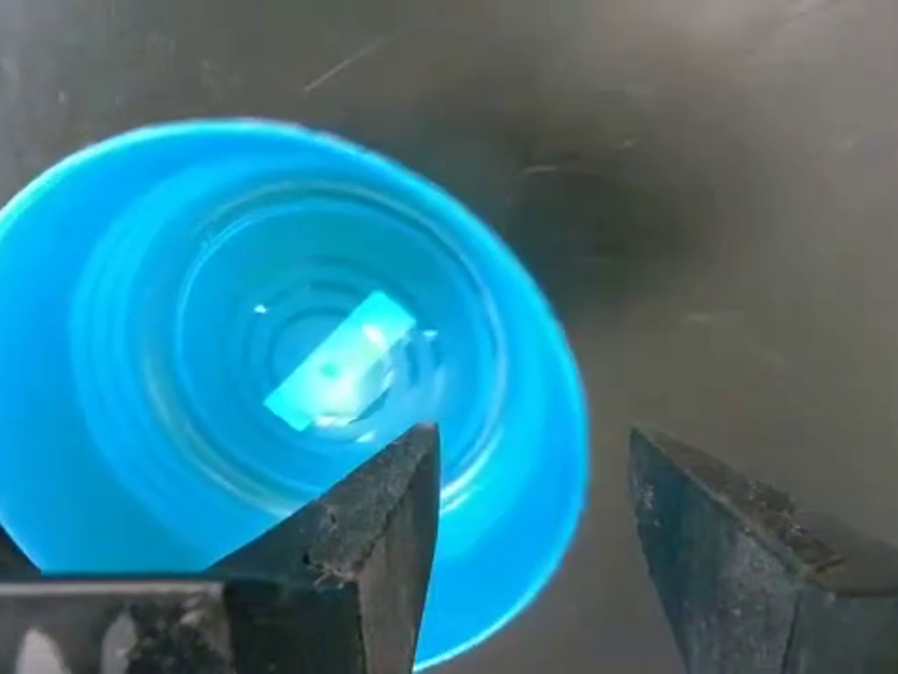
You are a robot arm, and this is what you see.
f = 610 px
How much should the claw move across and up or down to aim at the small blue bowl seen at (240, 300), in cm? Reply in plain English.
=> Translate 6.8 cm to the left and 1.5 cm up.
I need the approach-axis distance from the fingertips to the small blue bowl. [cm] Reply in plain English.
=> About 4.3 cm along the axis.
